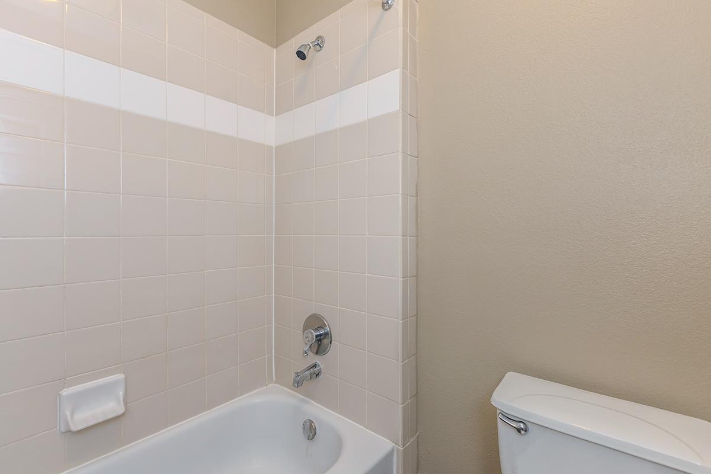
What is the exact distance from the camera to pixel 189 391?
128 centimetres

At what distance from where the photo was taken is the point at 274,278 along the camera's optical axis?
1.59 m

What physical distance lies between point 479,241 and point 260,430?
4.15 ft

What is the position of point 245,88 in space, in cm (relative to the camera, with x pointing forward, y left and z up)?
(147, 51, 69)

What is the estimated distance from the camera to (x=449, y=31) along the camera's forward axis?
1120 mm

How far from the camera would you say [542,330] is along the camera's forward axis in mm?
938

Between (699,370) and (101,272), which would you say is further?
(101,272)

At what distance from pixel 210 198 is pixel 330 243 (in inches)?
21.5

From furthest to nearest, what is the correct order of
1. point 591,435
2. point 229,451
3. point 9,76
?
point 229,451, point 9,76, point 591,435

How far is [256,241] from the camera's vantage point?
152 cm

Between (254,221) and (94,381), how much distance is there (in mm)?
816

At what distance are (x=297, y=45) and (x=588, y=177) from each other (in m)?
1.32

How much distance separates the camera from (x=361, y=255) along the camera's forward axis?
1229 millimetres

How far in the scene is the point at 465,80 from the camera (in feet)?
3.55

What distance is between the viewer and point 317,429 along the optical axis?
4.26 ft

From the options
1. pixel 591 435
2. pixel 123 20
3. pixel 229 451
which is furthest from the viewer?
pixel 229 451

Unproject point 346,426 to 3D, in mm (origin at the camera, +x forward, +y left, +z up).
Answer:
(1229, 34, -739)

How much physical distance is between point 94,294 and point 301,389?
0.90m

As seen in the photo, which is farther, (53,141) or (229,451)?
(229,451)

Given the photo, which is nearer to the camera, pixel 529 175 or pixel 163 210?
pixel 529 175

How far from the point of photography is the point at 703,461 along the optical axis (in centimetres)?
59

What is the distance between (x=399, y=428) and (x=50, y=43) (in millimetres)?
1687

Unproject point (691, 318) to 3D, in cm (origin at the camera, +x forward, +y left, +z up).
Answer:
(75, -80, -19)
